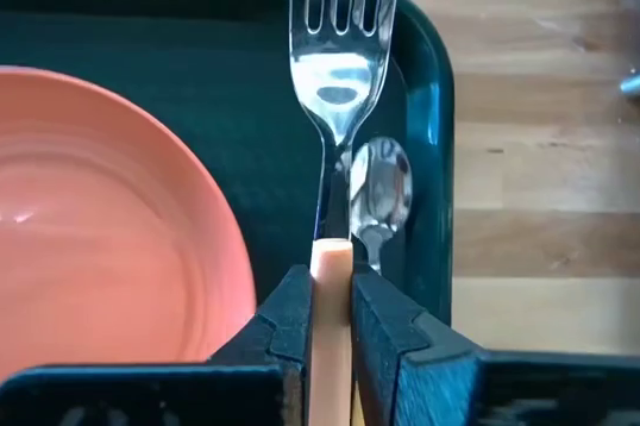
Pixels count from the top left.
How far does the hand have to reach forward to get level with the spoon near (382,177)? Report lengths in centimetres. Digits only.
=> 12.7
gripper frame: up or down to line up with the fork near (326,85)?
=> up
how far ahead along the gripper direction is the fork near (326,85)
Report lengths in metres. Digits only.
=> 0.019
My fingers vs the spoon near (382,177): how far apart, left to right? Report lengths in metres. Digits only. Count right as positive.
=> +0.044
